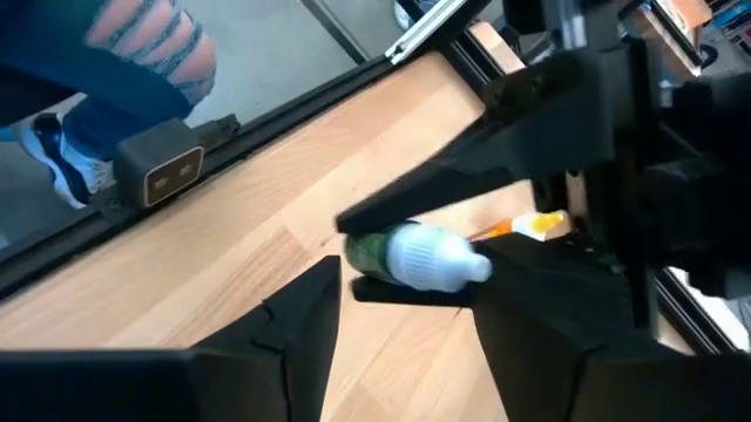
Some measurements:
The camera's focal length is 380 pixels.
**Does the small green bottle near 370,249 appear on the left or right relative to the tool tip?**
left

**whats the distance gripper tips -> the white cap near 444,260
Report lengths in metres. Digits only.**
0.018

